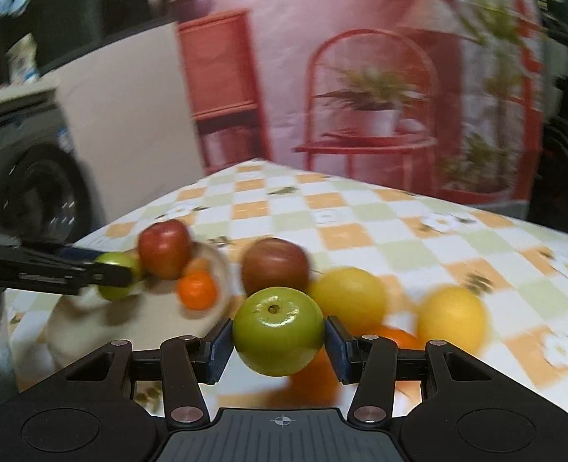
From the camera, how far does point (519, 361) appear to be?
16.5 cm

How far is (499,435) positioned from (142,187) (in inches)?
53.35

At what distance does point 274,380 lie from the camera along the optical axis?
0.644ft

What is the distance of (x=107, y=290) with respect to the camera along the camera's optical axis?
0.24 m

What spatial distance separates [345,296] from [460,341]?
82mm

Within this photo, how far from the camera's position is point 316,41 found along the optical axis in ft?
2.42

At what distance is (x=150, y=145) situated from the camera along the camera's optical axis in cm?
113.5

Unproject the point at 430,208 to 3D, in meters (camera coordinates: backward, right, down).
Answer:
(-0.396, 0.203, -0.033)

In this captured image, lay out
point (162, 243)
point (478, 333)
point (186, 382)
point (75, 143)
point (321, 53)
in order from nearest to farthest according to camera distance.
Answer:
1. point (186, 382)
2. point (478, 333)
3. point (162, 243)
4. point (321, 53)
5. point (75, 143)

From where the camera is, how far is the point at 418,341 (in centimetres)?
17.3

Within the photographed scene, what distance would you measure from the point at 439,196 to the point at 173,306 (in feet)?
3.17

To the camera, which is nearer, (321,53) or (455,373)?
(455,373)

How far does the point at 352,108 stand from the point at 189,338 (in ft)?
2.84

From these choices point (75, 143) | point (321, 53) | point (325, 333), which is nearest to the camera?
point (325, 333)

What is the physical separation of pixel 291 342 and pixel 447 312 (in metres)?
0.11

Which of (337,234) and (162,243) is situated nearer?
(162,243)

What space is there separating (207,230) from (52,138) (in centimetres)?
103.2

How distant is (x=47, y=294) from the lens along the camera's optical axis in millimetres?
316

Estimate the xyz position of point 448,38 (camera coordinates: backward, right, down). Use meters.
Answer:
(-0.717, 0.503, -0.597)

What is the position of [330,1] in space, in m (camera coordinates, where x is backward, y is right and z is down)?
(-0.679, 0.129, -0.636)

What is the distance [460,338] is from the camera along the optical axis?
151 millimetres

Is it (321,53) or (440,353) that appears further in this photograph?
(321,53)

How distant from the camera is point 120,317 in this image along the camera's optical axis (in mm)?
263
